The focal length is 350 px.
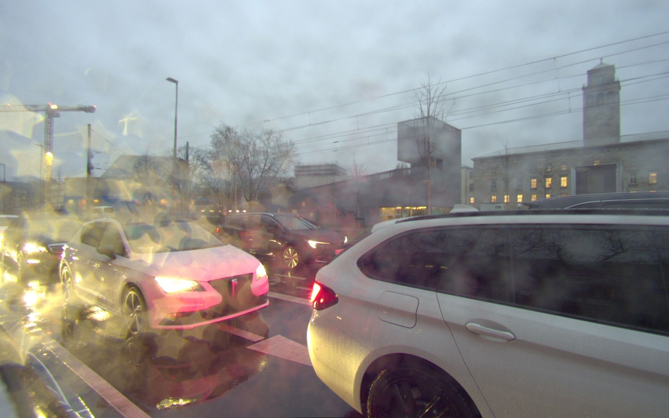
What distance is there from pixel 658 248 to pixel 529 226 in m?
0.50

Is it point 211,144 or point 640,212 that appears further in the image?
point 211,144

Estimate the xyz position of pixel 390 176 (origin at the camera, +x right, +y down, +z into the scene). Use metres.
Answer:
(8.15, -4.03, 46.01)

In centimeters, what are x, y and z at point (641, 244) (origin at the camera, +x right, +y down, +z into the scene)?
(139, 16, 154)

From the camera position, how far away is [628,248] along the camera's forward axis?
1.60 metres

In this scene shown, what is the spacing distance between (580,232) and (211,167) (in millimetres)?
67066

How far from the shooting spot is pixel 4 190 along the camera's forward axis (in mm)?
48608

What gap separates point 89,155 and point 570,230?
133ft

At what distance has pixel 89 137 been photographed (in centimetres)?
3373

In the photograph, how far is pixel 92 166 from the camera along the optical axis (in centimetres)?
3340

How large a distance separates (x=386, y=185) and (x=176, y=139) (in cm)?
3136

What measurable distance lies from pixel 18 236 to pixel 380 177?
136ft

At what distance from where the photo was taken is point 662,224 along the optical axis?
1.47 metres

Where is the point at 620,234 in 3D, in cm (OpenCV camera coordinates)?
(131, 12, 156)

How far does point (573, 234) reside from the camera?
1.67 metres

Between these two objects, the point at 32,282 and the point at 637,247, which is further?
the point at 32,282

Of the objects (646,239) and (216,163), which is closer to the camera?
(646,239)

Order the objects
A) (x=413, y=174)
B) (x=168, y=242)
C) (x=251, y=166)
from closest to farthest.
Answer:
(x=168, y=242), (x=413, y=174), (x=251, y=166)

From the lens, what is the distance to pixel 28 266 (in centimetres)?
868

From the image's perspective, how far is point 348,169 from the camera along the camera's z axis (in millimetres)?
26342

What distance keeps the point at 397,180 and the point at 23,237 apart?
4036 cm

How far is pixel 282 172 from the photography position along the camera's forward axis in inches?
3131

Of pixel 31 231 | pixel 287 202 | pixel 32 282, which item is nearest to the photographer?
pixel 32 282
